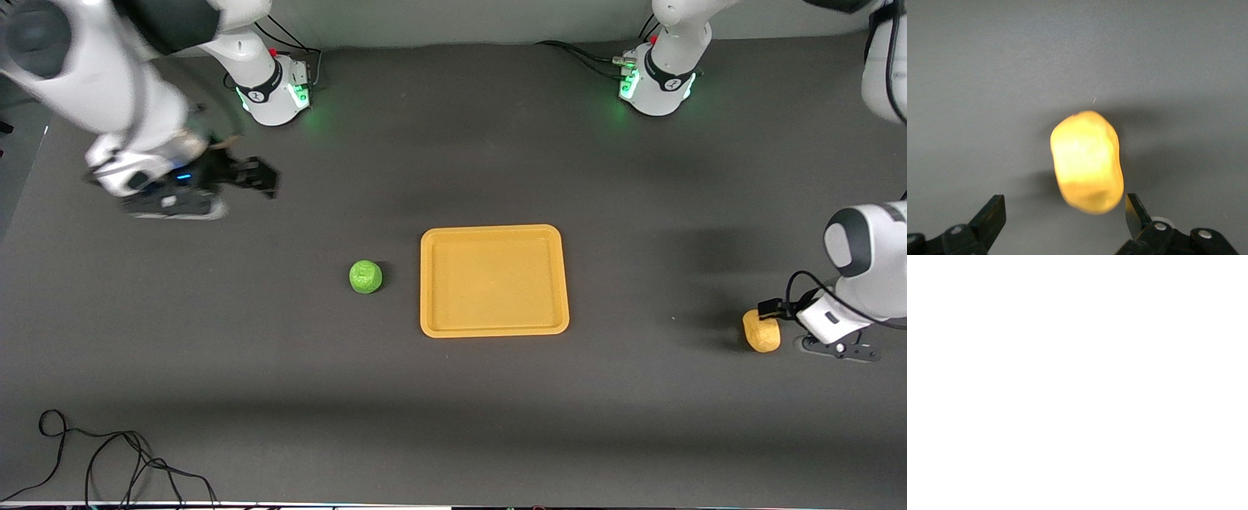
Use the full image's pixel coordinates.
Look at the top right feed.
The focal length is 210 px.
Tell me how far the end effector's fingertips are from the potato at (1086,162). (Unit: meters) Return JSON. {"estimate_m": 0.042}
